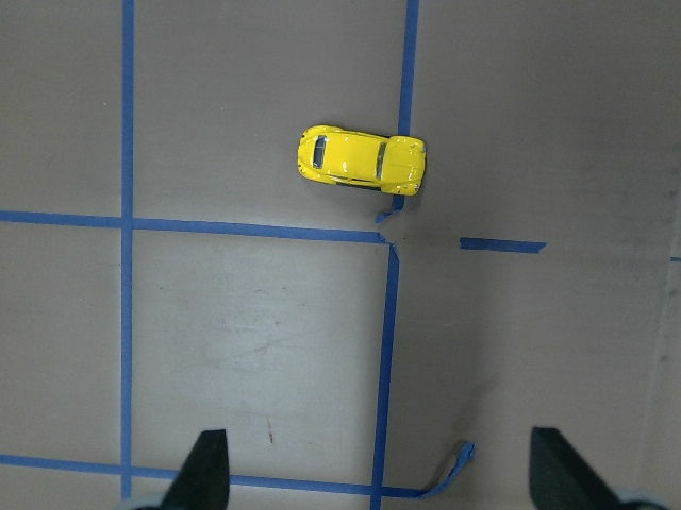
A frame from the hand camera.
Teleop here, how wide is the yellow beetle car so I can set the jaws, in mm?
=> 43 mm
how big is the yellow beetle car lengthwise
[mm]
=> 106 mm
